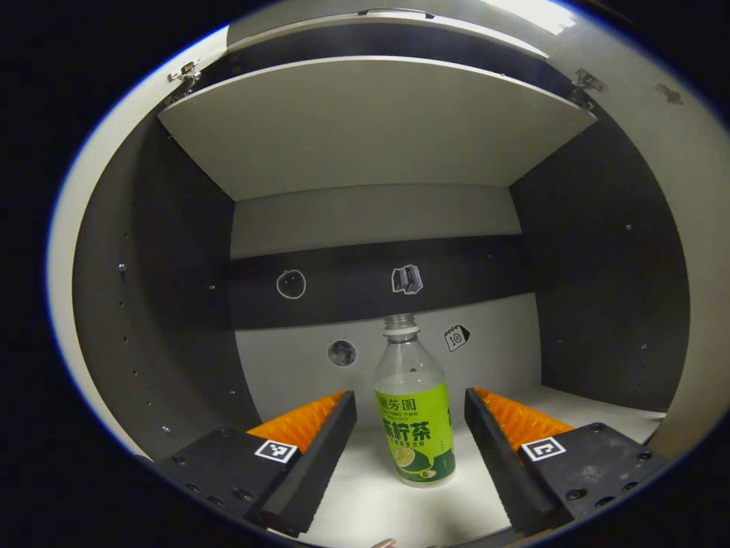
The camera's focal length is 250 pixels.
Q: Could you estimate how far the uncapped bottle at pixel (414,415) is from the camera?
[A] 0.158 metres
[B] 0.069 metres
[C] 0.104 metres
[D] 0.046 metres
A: A
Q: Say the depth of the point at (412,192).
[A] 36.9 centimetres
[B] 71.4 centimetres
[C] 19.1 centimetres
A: A
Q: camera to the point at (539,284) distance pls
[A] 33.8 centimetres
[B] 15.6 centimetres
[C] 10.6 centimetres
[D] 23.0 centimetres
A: A
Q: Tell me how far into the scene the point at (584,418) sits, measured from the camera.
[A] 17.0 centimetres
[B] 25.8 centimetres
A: A
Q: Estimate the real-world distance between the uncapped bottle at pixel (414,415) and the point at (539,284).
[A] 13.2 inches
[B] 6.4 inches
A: A
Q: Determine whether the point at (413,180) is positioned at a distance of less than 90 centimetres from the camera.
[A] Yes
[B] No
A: A
